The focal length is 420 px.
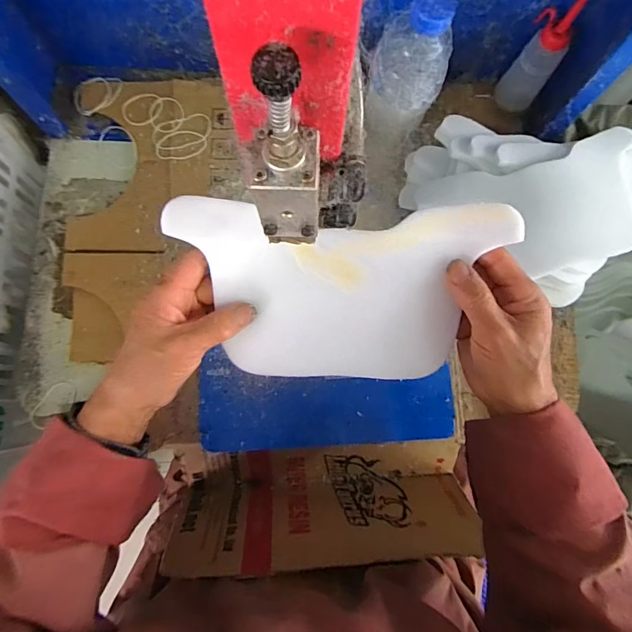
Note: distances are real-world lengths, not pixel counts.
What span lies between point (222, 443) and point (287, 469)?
100 millimetres

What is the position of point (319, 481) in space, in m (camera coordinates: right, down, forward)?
(0.005, 0.212, 0.535)

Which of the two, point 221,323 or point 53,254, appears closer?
point 221,323

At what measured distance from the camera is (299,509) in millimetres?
493

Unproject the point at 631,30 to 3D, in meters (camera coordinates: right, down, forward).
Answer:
(0.296, -0.269, 0.395)

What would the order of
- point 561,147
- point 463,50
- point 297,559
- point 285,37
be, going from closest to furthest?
1. point 285,37
2. point 297,559
3. point 561,147
4. point 463,50

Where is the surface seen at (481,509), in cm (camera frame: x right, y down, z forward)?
(14.8, 17.3, 37.5)

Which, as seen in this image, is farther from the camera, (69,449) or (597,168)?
(597,168)

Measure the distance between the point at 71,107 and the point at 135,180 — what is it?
14.1cm

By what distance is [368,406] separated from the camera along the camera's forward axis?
1.634ft

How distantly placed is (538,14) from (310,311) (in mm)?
457

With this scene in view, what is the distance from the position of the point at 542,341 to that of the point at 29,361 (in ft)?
1.832

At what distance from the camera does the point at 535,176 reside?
1.519ft

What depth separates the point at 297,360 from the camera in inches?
13.57

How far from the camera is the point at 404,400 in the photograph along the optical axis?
1.631ft

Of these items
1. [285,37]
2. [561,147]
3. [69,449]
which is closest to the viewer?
[285,37]

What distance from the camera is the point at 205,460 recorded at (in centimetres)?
52.4

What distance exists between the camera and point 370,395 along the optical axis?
19.68 inches

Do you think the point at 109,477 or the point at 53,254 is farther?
the point at 53,254

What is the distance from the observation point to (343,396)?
49.9 centimetres

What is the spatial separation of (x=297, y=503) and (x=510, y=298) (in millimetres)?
345

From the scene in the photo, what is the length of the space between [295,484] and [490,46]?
606mm

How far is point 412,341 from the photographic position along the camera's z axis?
339 mm
